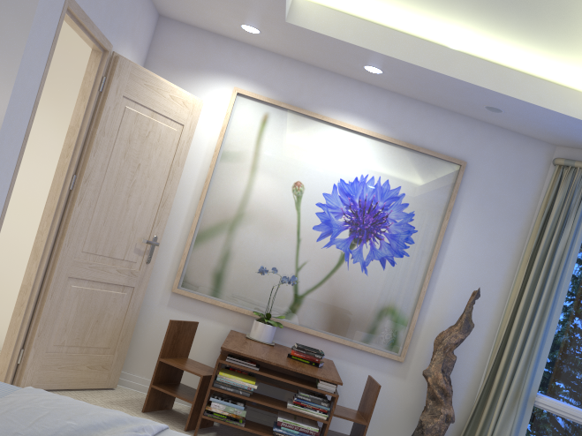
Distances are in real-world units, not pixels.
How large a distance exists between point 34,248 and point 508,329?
3.15 meters

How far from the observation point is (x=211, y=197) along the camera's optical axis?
5412 mm

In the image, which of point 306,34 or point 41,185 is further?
point 41,185

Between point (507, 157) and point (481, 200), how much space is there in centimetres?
35

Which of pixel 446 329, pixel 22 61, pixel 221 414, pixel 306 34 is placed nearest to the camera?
pixel 22 61

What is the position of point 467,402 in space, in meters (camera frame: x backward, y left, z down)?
(-5.40, -1.25, 1.30)

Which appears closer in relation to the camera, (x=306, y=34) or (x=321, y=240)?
(x=306, y=34)

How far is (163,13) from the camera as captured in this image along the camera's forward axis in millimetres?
5382

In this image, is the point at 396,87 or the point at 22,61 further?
the point at 396,87

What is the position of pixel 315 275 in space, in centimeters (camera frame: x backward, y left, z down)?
(-540, -17, 40)

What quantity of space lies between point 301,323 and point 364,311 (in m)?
0.45

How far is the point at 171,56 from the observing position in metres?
5.45

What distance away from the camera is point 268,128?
5437 mm

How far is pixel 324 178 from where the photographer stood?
17.8 feet

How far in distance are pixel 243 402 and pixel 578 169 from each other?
2722mm

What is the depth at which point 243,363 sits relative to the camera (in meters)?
4.52

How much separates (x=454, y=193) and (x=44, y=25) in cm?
300

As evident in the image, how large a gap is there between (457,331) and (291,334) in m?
1.13

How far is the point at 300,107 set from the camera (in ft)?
17.9

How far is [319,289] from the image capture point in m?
5.40

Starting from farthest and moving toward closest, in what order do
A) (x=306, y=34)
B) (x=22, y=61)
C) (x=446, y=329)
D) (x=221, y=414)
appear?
(x=446, y=329) > (x=306, y=34) > (x=221, y=414) > (x=22, y=61)

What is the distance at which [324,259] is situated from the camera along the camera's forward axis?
17.7 feet

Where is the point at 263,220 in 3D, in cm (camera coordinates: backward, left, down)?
(-541, 19, 2)
